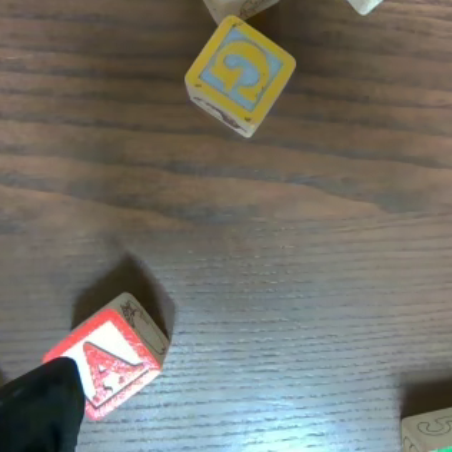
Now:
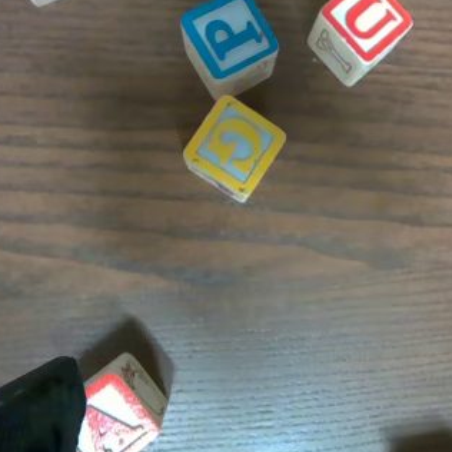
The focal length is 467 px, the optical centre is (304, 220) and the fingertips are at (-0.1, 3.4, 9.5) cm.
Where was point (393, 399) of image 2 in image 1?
[401, 345]
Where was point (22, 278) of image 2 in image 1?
[16, 213]
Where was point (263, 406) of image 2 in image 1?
[268, 350]
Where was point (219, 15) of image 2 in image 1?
out of view
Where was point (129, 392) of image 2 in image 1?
[129, 330]
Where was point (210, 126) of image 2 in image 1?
[214, 49]
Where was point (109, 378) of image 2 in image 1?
[108, 315]
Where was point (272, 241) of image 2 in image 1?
[279, 179]
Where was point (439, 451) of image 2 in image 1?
[449, 398]
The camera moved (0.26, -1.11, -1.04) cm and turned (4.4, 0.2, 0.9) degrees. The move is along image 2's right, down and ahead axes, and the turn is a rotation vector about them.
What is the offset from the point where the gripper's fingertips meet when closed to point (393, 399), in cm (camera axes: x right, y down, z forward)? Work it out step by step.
In image 1: (401, 345)
Lens distortion: small
Corrected for the turn = (401, 345) rotated by (-4.4, -0.2, -0.9) degrees = (404, 383)
Parallax in y = 383 − 399 = -16 px
Pixels from centre = 383 − 220 = 163 px
Depth = (focal length × move down − pixels from centre × move ahead) / parallax = (467 × (-1.11) − 163 × (-1.04)) / (-16) = (-518.37 − (-169.52)) / (-16) = -348.85 / (-16) = 21.8 cm
Right of the camera = (x − centre x) × depth / focal length = (393 − 304) × 21.8 / 467 = 4.2 cm
Down from the camera = (y − centre y) × depth / focal length = (399 − 220) × 21.8 / 467 = 8.4 cm
From the fingertips = (right, down, depth) − fingertips = (4.2, 8.4, 21.8) − (-0.1, 3.4, 9.5) = (4.3, 5.0, 12.3) cm
Between the fingers? no
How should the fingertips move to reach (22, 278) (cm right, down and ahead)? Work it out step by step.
In image 1: (16, 213)
Lens distortion: small
Corrected for the turn = (16, 213) rotated by (-4.4, -0.2, -0.9) degrees = (13, 253)
Parallax in y = 253 − 278 = -25 px
Pixels from centre = 253 − 220 = 33 px
Depth = (focal length × move down − pixels from centre × move ahead) / parallax = (467 × (-1.11) − 33 × (-1.04)) / (-25) = (-518.37 − (-34.32)) / (-25) = -484.05 / (-25) = 19.4 cm
Right of the camera ≈ -11.9 cm
Down from the camera ≈ 2.4 cm
From the fingertips = (right, down, depth) − fingertips = (-11.9, 2.4, 19.4) − (-0.1, 3.4, 9.5) = (-11.8, -1.0, 9.9) cm
Between the fingers? no
